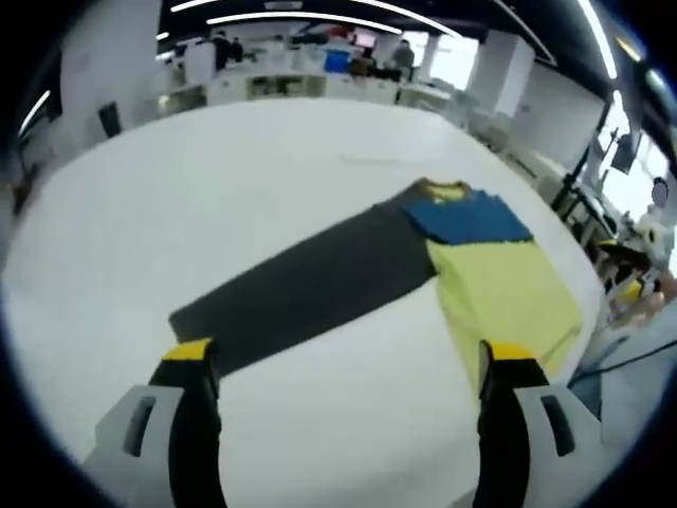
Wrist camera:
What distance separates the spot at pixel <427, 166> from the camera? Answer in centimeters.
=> Roughly 49.9cm from the viewpoint.
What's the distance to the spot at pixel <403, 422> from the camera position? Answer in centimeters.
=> Maybe 15.8cm.
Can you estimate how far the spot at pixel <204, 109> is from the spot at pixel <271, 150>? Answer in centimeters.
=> Approximately 59.1cm.
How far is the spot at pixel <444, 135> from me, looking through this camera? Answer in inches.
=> Roughly 29.3in from the viewpoint.
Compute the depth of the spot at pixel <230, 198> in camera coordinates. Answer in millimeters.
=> It's 317mm away.
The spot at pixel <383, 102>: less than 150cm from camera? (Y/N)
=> N.
